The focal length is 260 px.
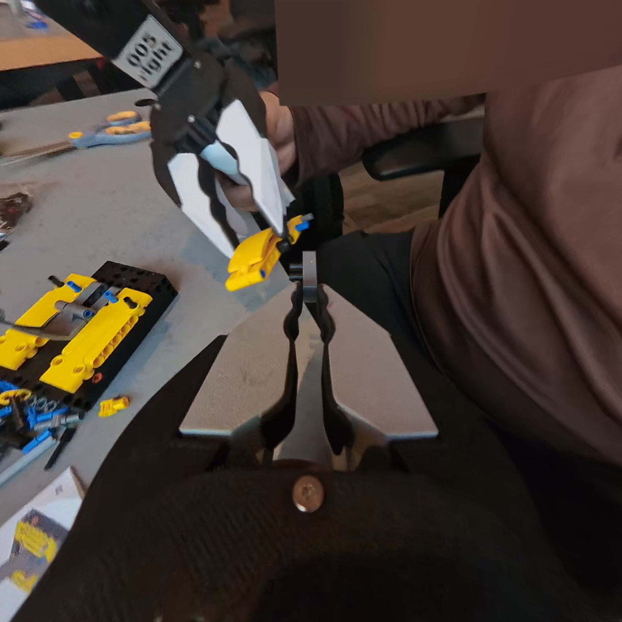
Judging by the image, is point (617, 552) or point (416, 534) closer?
point (416, 534)

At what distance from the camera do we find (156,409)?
69mm

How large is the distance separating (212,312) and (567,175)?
26.5 centimetres

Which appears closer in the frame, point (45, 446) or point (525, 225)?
point (45, 446)

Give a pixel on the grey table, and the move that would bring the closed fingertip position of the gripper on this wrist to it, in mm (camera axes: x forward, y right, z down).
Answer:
(101, 208), offset (144, -238, -101)

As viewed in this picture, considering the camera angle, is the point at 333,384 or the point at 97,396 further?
the point at 97,396

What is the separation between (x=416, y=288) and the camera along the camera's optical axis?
31.4 cm

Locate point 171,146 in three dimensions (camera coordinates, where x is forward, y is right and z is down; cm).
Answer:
(19.6, -10.4, -12.3)

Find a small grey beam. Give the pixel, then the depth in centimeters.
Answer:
(309, 274), 15.0 centimeters

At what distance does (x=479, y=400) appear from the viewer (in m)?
0.247

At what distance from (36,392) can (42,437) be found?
0.029m

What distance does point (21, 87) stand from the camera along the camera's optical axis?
0.456m

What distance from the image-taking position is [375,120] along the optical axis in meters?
0.321

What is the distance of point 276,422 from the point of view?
70 mm

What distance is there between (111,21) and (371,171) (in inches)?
11.11

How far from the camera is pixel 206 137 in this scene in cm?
19.7

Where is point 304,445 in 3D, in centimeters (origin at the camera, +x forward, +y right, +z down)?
(16.1, -0.4, 8.3)

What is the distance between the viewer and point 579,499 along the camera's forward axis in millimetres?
228

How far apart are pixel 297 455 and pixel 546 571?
13.1cm
